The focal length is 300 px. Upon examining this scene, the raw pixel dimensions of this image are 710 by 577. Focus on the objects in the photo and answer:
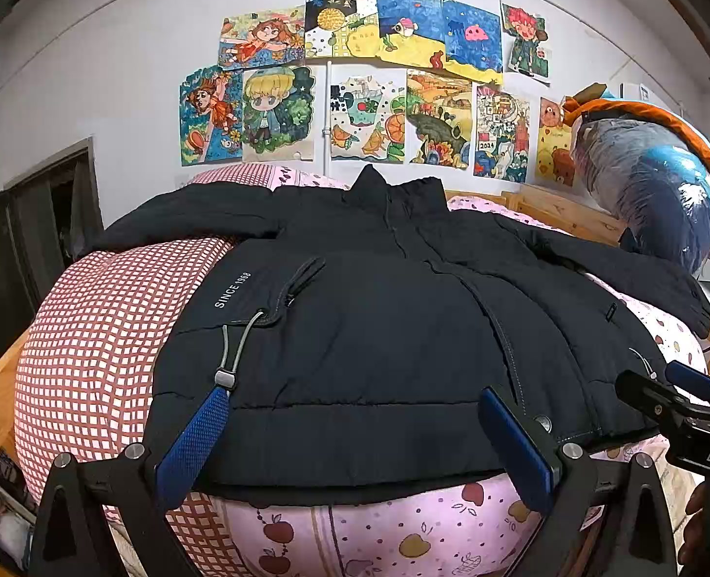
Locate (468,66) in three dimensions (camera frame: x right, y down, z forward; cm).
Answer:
(41.5, -82.3, 83.4)

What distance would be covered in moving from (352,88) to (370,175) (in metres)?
0.490

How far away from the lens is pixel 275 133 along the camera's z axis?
916 mm

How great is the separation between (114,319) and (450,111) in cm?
112.4

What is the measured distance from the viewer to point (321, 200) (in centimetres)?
57.8

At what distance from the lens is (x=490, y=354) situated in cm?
17.0

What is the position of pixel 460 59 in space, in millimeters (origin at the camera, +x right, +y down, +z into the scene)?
(385, -843, 822)

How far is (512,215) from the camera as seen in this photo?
72.3 centimetres

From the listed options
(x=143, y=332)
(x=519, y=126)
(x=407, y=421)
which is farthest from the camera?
(x=519, y=126)

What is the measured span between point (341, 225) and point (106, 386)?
0.403 metres

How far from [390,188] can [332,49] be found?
1.970 ft

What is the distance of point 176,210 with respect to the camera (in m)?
0.381

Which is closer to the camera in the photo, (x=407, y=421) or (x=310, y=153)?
(x=407, y=421)

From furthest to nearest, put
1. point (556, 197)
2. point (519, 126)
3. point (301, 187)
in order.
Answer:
point (519, 126)
point (556, 197)
point (301, 187)

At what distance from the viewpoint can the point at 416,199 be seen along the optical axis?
658mm

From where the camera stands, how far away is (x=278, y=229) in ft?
1.438

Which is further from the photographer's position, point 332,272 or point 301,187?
point 301,187

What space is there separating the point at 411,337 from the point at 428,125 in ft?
3.298

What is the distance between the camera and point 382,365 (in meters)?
0.156

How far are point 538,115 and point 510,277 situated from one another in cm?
111.3

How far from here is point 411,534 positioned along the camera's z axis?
13.1cm

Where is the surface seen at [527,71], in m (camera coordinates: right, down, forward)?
(0.692, -0.884, 0.835)

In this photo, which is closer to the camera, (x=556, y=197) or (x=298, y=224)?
(x=298, y=224)
